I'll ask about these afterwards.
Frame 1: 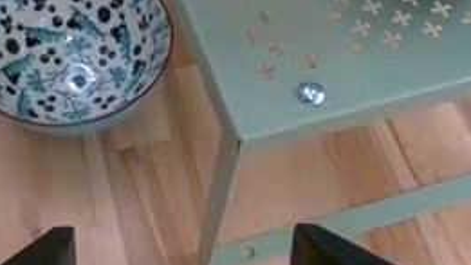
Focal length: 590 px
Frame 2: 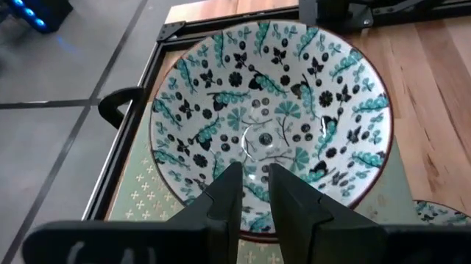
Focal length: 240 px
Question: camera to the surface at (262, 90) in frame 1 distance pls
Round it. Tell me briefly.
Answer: 20 centimeters from the camera.

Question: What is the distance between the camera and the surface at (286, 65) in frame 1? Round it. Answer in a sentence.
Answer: I'd estimate 21 centimeters.

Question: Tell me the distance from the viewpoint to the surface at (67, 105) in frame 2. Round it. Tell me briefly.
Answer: 172 centimeters.

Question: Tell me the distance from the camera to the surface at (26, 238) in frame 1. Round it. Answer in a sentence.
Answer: It's roughly 32 centimeters from the lens.

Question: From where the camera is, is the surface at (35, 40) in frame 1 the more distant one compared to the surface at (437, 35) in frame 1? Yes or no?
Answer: yes

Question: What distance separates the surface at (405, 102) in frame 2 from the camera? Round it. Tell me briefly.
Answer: 34 centimeters, roughly.

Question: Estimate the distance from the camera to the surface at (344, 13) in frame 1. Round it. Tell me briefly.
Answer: 23 centimeters, roughly.

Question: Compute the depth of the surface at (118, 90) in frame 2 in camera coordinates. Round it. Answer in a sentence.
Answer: The depth is 44 centimeters.

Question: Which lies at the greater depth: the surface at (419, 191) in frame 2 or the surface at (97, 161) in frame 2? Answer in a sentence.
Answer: The surface at (97, 161) in frame 2 lies farther out.

